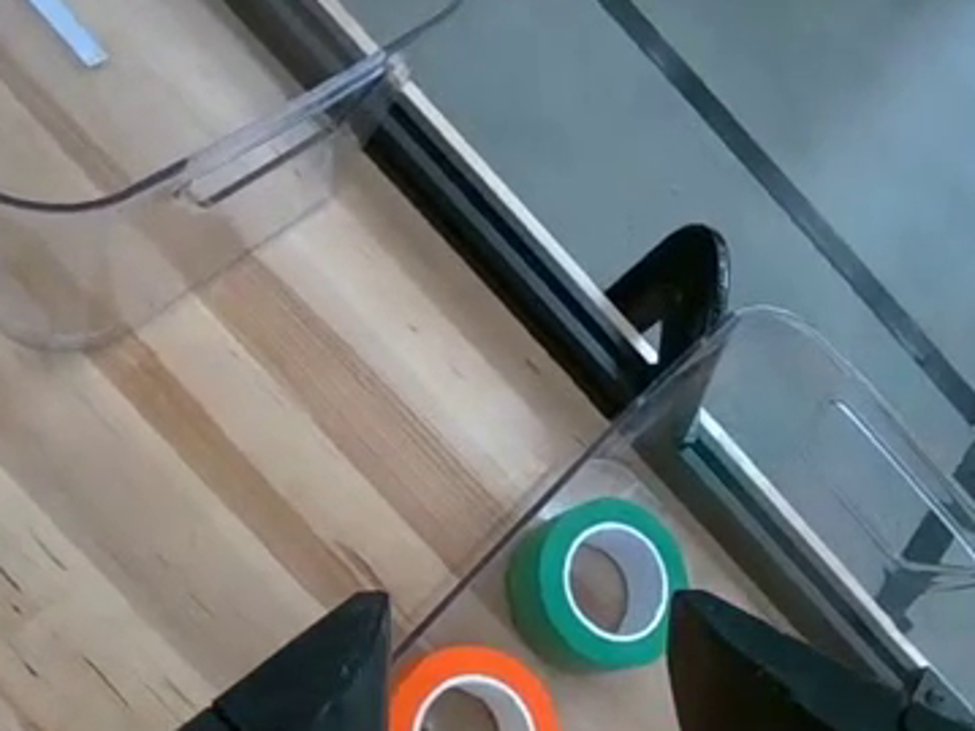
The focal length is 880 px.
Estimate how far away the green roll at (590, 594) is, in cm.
31.9
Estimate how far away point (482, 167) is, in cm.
36.8
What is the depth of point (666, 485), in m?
0.36
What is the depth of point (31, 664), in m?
0.26
